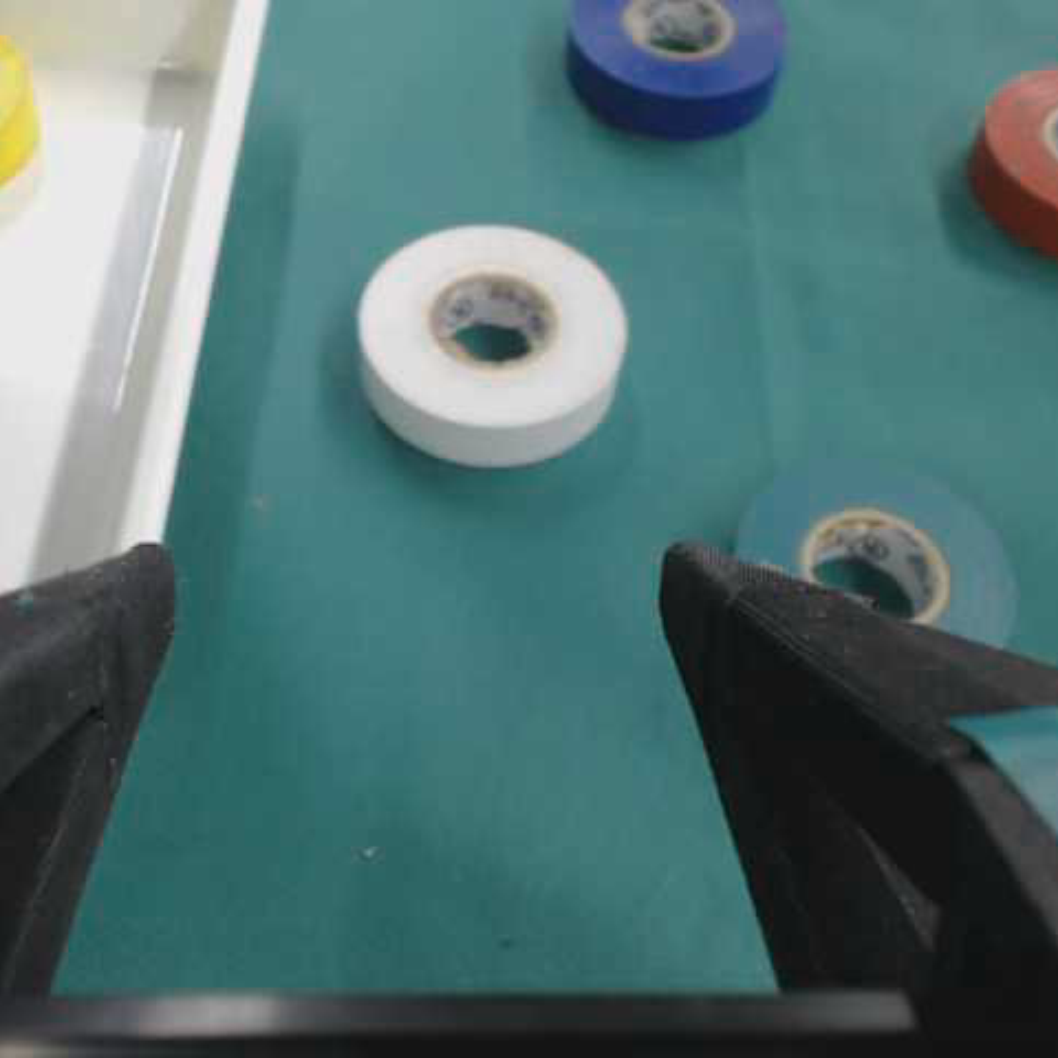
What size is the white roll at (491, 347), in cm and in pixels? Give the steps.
Real span ≈ 7.3 cm
Opposite edges: (362, 347), (624, 347)
Span in the image = 624 - 362 = 262 px
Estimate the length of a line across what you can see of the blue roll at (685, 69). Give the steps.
Real span ≈ 6.9 cm
Opposite edges: (569, 69), (779, 69)
Span in the image = 779 - 569 = 210 px
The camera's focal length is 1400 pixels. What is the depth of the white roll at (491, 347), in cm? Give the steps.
Distance = focal length · real span / span in the image = 1400 · 7.3 / 262 = 39.0 cm
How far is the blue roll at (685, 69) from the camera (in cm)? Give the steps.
Distance = focal length · real span / span in the image = 1400 · 6.9 / 210 = 46.0 cm
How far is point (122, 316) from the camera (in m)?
0.42
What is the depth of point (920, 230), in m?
0.45
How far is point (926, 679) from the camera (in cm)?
11.0
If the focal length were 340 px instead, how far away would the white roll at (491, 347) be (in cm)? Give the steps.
Distance = focal length · real span / span in the image = 340 · 7.3 / 262 = 9.5 cm
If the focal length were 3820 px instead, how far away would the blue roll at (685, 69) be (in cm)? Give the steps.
Distance = focal length · real span / span in the image = 3820 · 6.9 / 210 = 125.5 cm
